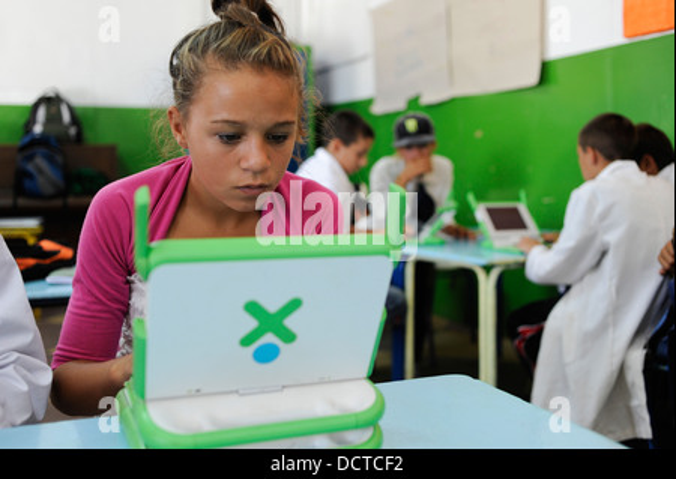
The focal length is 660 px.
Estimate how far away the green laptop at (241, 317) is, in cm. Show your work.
Opposite edges: (132, 322), (385, 320)
Physical size ~ 21.2 cm
Size in pixels = sqrt((385 - 132)**2 + (322 - 320)**2) = 253 px
Distance from the camera = focal length * physical size / size in pixels = 660 * 21.2 / 253 = 55.3 cm
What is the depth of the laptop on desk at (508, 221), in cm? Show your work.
Opposite edges: (468, 193), (541, 238)
Physical size ~ 36.1 cm
Size in pixels = sqrt((541 - 468)**2 + (238 - 193)**2) = 86 px
Distance from the camera = focal length * physical size / size in pixels = 660 * 36.1 / 86 = 277.0 cm
